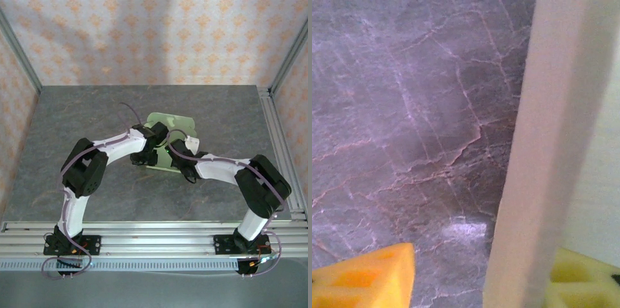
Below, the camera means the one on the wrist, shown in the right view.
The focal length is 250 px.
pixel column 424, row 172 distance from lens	4 in.
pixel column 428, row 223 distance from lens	4 in.
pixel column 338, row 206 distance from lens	4 in.
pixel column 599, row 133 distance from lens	3 in.
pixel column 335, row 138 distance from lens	4 in.
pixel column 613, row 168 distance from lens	4 in.
